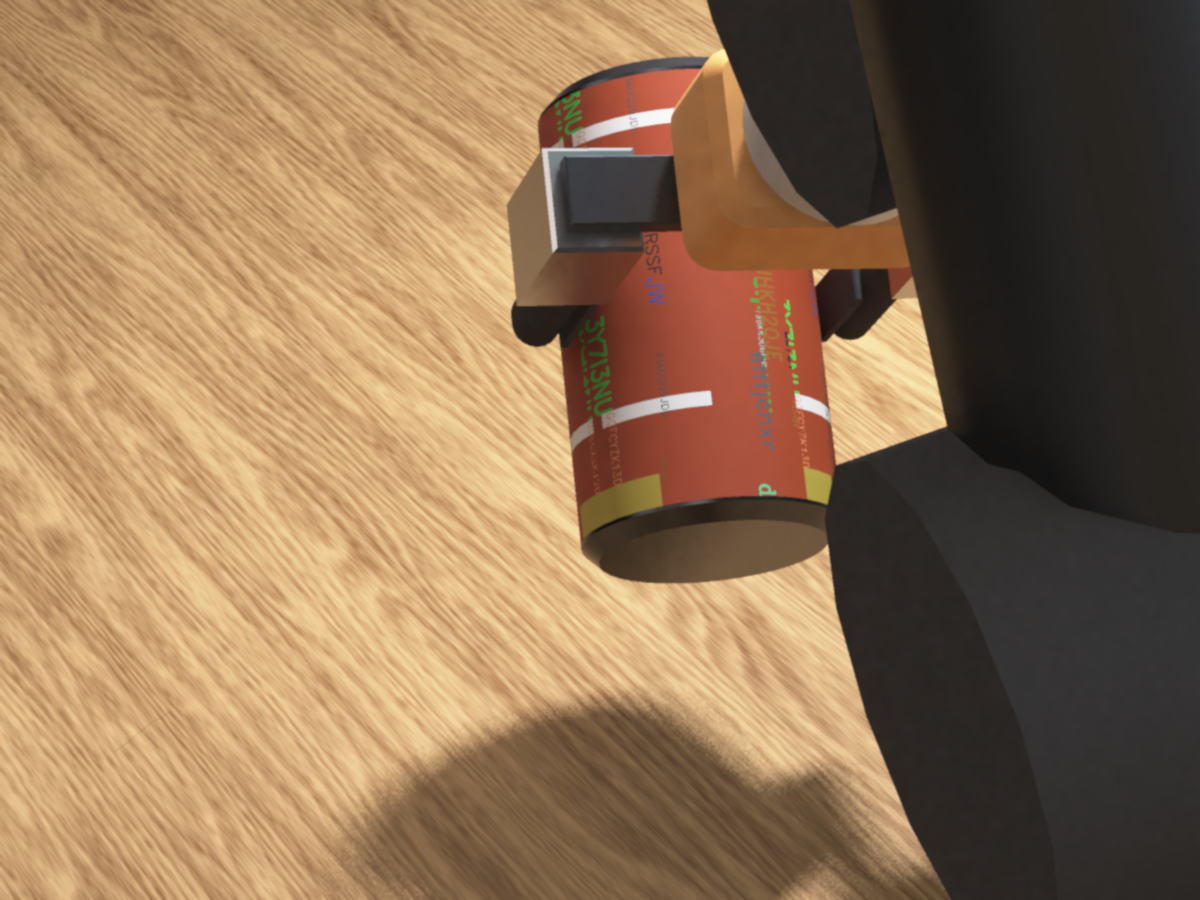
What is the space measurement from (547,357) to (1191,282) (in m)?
0.66

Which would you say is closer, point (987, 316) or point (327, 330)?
point (987, 316)

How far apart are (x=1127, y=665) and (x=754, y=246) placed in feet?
0.86

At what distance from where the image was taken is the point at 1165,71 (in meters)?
0.75

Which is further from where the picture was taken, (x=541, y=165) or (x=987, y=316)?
(x=541, y=165)

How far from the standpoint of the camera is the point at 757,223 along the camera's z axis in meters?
1.00

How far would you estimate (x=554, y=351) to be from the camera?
1.42 metres

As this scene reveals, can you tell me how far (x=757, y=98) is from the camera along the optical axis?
91.7 centimetres

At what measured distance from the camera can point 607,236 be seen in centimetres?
103.4

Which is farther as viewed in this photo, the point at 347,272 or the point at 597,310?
the point at 347,272

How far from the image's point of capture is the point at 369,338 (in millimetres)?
1456

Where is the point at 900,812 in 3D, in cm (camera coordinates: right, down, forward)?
(7.6, 9.2, 112.9)

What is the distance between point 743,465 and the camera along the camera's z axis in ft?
3.58

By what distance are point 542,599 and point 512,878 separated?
147 millimetres

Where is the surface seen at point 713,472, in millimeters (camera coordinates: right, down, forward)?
(28, 5, 1088)

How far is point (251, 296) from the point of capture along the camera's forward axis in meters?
1.51

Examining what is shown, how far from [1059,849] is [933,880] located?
0.33m
